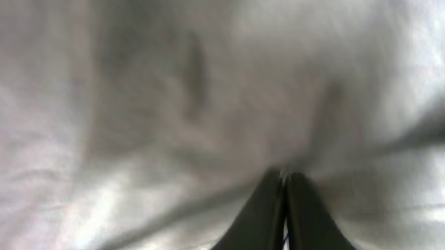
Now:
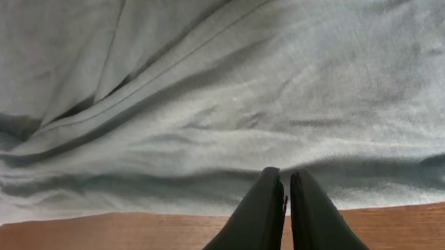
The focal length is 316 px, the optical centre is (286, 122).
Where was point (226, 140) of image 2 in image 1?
out of view
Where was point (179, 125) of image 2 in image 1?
out of view
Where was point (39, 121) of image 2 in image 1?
out of view
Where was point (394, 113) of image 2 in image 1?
out of view
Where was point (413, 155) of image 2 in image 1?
out of view
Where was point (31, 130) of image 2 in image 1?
out of view
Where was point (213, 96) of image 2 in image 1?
out of view
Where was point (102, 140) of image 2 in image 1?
out of view
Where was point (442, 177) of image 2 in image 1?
out of view
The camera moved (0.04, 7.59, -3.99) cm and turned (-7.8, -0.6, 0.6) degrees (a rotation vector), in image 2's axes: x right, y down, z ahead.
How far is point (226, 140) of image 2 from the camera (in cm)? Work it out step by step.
Match in image 1: out of view, so can't triangulate
Depth by eye: about 19.2 cm
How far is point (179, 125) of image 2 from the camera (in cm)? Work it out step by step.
Match in image 1: out of view, so can't triangulate
Depth by eye: about 19.9 cm
